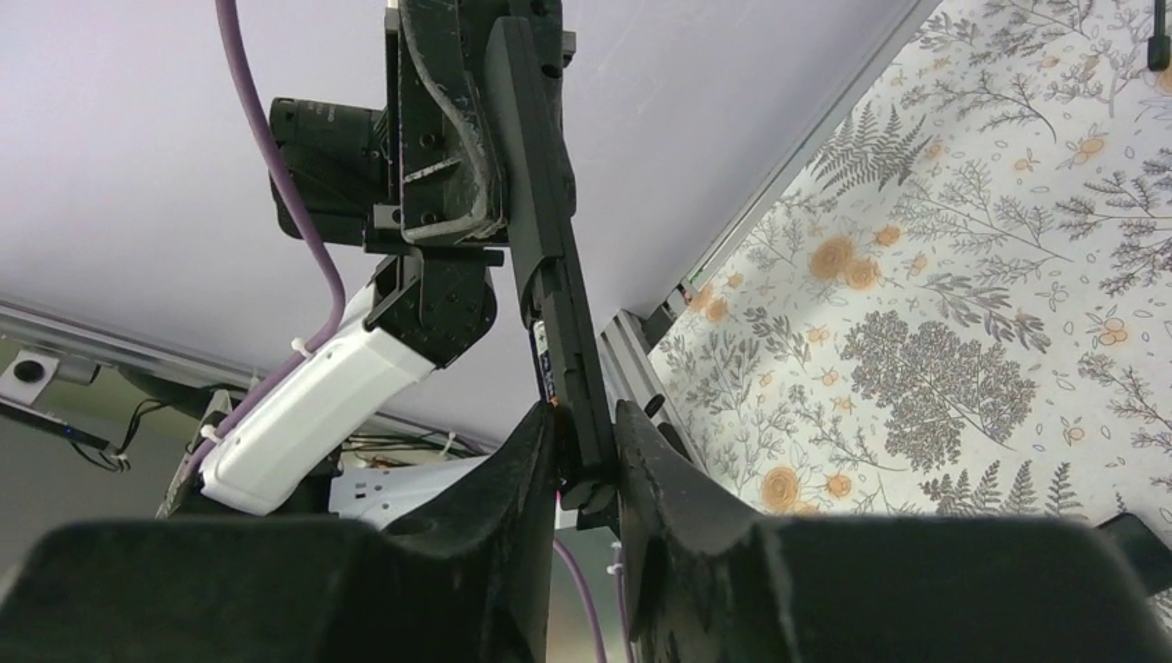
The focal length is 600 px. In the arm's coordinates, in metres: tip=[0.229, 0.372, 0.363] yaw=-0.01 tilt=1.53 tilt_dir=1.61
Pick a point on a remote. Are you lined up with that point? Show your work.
Remote: at (550, 276)
Going straight down, the gripper lands at: (1098, 608)
Error right in the picture ≈ 0.010 m, ignoring height (the point only appears left of the landing spot because of the viewpoint)
Error up in the picture ≈ 0.027 m
Picture right, in the arm's axes = (cos(yaw), sin(yaw)) = (cos(-0.01), sin(-0.01)) = (1.000, -0.010)
Picture up, in the arm's axes = (-sin(yaw), cos(yaw)) = (0.010, 1.000)
Move = error right × picture right + error up × picture up = 0.010 × (1.000, -0.010) + 0.027 × (0.010, 1.000) = (0.010, 0.027) m
Target = tip + move = (0.229, 0.372) + (0.010, 0.027) = (0.239, 0.399) m
Length of the move = √(0.010² + 0.027²) = 0.029 m
Lined up (within 0.02 m)? 0.029 ≥ 0.02, so no
